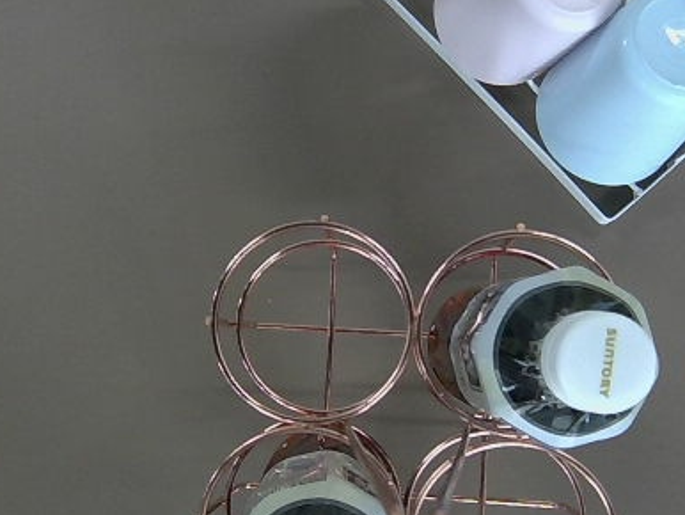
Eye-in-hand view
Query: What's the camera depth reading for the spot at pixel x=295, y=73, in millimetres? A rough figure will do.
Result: 530
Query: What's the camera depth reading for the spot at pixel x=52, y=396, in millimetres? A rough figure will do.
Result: 515
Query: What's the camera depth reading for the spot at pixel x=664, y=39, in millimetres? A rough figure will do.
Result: 354
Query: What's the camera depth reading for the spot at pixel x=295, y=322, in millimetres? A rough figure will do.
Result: 513
